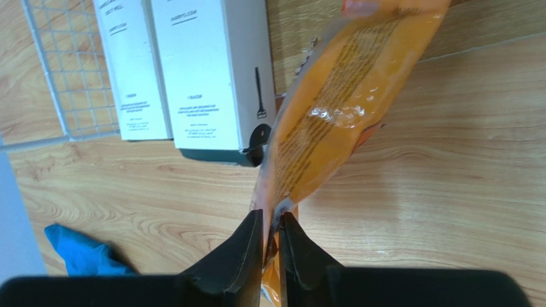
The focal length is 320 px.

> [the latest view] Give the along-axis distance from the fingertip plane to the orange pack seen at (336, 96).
1.8 centimeters.
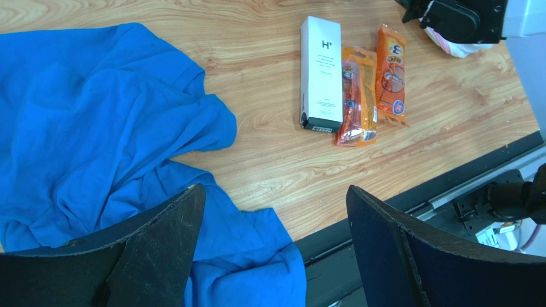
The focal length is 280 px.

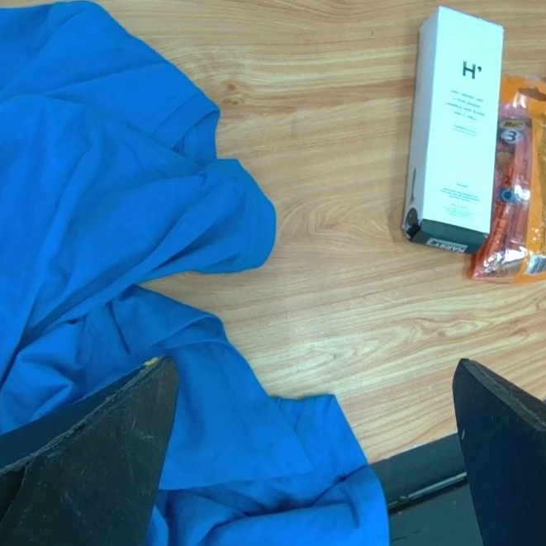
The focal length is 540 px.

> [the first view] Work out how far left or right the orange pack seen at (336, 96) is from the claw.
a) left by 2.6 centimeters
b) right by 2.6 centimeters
b) right by 2.6 centimeters
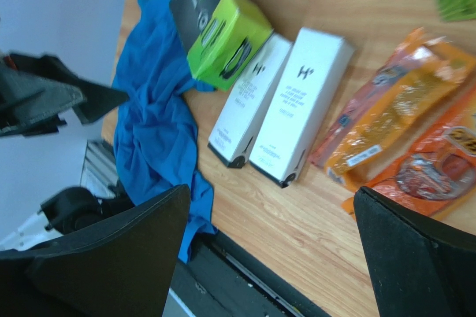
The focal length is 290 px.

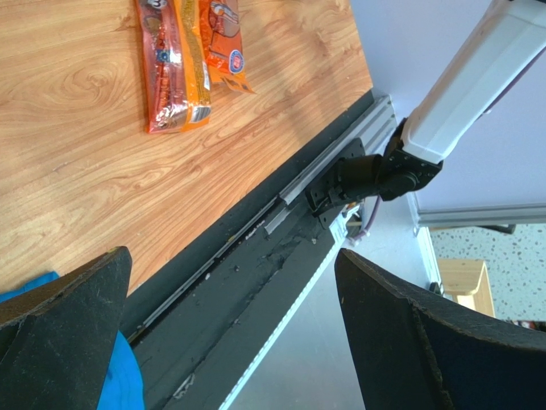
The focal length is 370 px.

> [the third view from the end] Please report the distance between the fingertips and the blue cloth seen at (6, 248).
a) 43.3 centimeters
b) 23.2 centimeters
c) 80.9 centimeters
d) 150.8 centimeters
b) 23.2 centimeters
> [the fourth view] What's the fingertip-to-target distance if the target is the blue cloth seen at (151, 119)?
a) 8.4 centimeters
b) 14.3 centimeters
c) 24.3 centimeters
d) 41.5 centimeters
d) 41.5 centimeters
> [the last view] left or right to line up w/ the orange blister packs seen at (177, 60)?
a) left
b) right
a) left
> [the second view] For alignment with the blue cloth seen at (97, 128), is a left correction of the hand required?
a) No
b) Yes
b) Yes
